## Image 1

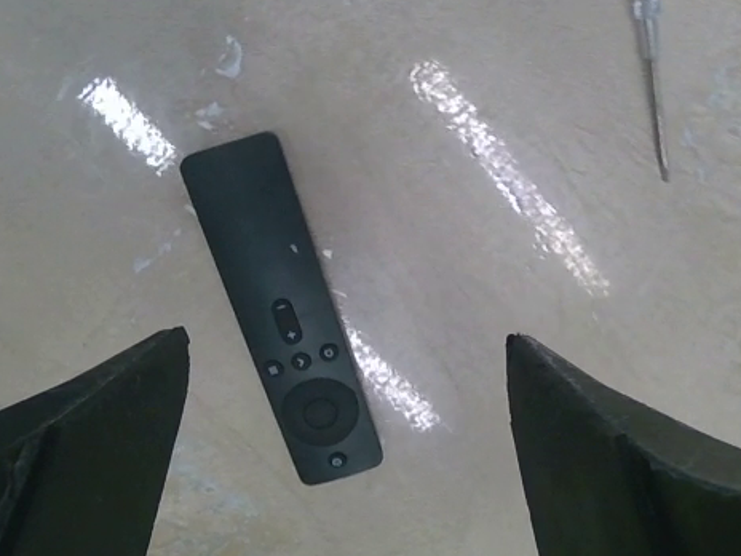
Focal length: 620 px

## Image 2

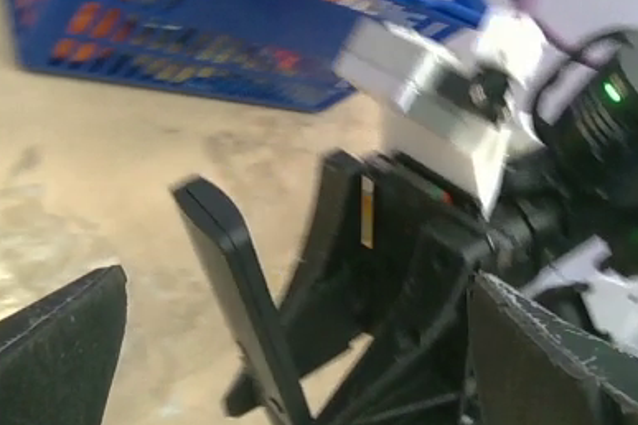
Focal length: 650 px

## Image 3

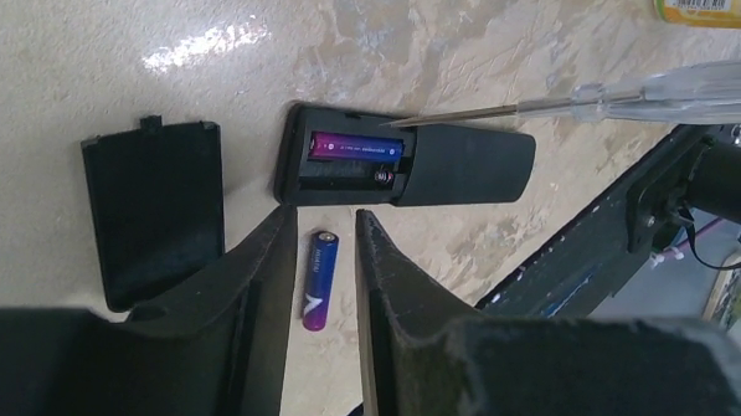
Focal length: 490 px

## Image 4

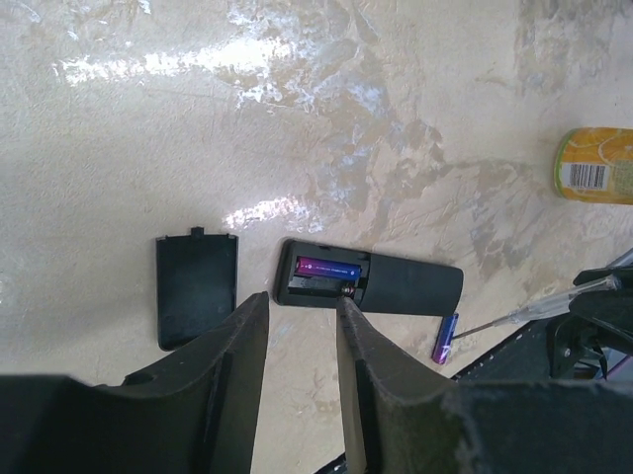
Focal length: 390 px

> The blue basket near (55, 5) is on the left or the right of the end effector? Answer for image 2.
left
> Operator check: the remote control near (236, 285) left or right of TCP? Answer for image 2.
left
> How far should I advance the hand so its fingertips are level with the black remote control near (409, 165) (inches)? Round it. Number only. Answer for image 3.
2
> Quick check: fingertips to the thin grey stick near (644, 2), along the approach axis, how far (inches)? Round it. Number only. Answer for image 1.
6
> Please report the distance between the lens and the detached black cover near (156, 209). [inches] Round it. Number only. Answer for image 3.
6
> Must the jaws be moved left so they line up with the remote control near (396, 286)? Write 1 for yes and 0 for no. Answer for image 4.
0
